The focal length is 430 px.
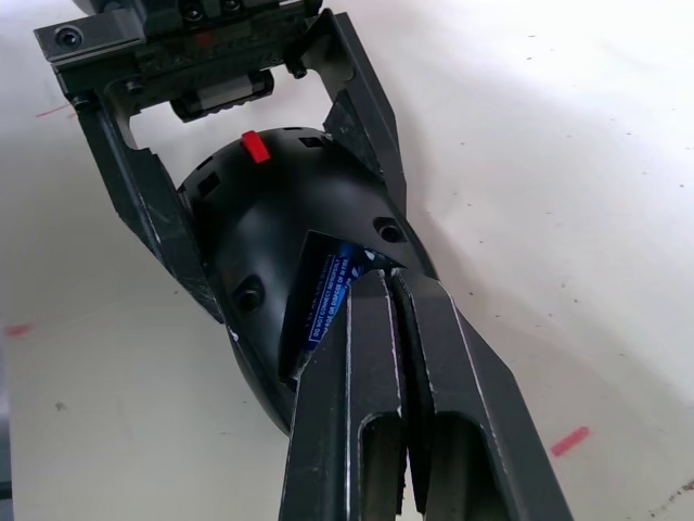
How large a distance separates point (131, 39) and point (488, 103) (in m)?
0.124

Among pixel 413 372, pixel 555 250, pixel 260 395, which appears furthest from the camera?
pixel 555 250

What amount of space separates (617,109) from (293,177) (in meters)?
0.125

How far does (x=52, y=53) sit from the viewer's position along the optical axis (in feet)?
0.341

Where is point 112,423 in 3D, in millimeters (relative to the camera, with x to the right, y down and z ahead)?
(-65, 45, 116)

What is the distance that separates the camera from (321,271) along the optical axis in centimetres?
10.9

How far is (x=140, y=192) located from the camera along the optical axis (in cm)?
11.0

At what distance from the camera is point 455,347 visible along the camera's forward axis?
0.066m

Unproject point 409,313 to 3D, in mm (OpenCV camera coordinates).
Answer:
(11, 9, 76)

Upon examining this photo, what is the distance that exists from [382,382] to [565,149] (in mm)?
128

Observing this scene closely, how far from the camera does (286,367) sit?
0.334 feet

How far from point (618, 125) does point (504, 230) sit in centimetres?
6.4

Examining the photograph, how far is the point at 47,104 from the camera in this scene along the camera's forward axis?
0.200m

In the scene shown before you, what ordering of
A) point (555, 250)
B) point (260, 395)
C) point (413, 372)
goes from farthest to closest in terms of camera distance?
point (555, 250)
point (260, 395)
point (413, 372)

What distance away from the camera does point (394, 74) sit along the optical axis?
0.586 feet

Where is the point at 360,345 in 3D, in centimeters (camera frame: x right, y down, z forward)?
(0.2, 1.3, 6.6)

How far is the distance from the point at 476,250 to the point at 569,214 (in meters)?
0.033

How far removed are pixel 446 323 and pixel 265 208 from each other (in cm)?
6.4

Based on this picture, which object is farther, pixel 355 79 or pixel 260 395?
pixel 355 79

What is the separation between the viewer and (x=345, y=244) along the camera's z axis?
108 mm

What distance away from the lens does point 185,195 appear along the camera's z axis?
0.135 meters

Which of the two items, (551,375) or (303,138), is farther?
(303,138)
